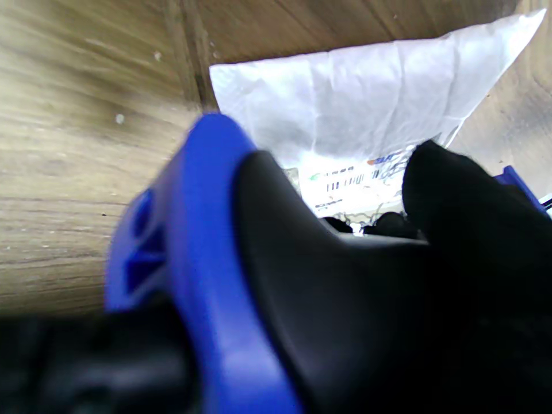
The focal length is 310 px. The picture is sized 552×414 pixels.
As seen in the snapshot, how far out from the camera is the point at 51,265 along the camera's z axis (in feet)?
0.542

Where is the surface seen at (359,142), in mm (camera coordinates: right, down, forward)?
(39, -30, 145)

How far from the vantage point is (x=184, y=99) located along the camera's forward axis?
0.109 m

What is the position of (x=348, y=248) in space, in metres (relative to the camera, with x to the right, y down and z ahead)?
(0.015, 0.008, 0.062)

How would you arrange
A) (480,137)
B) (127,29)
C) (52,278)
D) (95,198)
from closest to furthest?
1. (127,29)
2. (95,198)
3. (52,278)
4. (480,137)

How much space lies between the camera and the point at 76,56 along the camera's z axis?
8.6 cm

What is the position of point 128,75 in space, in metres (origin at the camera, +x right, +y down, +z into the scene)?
(-0.043, -0.039, 0.095)

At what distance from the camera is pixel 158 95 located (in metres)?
0.105

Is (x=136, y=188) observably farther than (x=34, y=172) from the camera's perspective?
Yes

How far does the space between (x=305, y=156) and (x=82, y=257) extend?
0.126 metres

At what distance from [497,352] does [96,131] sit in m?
0.122

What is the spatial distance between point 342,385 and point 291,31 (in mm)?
100

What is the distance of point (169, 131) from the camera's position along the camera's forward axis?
0.392ft

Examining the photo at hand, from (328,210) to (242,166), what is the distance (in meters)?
0.137

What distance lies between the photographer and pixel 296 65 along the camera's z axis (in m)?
0.108

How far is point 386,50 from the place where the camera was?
114 mm

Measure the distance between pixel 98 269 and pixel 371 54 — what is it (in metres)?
0.181

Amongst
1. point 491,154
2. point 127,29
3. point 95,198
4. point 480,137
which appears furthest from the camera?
point 491,154

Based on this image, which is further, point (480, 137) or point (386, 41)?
point (480, 137)

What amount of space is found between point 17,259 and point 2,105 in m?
0.089

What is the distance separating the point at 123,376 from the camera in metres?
0.045

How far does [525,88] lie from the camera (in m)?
0.193

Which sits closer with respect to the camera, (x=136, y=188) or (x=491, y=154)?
(x=136, y=188)
